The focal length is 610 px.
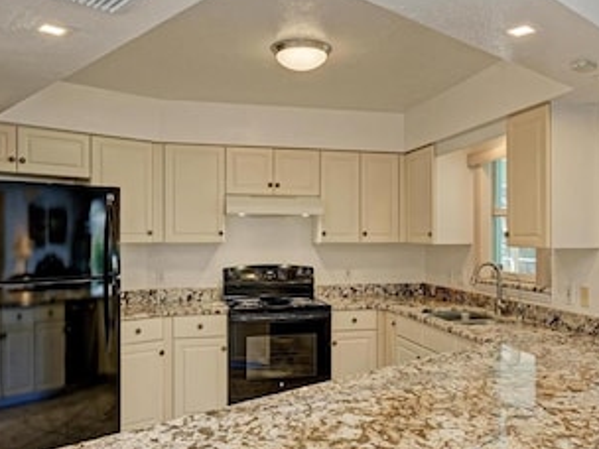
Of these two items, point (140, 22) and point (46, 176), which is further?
point (46, 176)

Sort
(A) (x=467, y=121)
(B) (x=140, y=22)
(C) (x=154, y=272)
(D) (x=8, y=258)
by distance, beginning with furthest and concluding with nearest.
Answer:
(C) (x=154, y=272)
(A) (x=467, y=121)
(D) (x=8, y=258)
(B) (x=140, y=22)

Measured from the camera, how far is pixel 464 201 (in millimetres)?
4559

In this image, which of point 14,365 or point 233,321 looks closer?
point 14,365

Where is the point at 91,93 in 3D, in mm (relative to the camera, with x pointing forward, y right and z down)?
(4136, -1377, -871)

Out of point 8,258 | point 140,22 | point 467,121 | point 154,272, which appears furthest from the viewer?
point 154,272

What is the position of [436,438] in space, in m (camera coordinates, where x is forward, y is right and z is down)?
(1.52, 0.35, 0.54)

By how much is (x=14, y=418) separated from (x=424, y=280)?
3325 mm

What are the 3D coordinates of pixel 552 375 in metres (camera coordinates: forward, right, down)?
(2.18, 0.93, 0.55)

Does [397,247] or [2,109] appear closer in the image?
[2,109]

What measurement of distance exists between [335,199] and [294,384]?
147 cm

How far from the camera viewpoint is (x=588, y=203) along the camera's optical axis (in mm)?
3078

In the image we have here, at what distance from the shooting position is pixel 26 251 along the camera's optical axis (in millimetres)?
3331

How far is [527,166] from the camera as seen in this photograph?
3.25m

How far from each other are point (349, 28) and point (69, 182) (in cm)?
225

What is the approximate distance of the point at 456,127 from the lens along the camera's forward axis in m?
4.04

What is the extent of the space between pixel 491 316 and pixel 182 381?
2.15 m

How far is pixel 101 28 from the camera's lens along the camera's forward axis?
2.08 metres

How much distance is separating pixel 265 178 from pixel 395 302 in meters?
1.43

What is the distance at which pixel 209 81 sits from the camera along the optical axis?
397 cm

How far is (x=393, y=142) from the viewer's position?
494 cm

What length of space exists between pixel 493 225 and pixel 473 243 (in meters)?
0.20

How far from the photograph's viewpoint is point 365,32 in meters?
2.97
